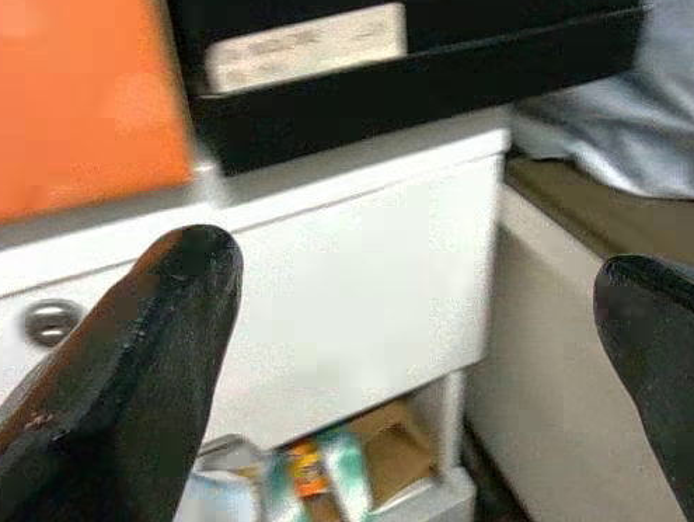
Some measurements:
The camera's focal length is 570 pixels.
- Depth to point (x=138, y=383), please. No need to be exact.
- 6 centimeters
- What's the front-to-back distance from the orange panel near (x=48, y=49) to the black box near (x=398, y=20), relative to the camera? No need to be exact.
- 3 centimeters
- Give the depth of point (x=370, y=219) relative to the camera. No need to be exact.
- 27 centimeters
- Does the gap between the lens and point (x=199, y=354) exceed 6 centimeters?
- yes
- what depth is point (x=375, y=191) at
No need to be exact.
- 26 centimeters
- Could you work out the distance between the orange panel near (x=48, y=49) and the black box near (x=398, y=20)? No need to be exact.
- 11 centimeters
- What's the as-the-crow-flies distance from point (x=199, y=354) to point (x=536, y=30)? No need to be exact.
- 20 centimeters
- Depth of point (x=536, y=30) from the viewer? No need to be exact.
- 22 centimeters
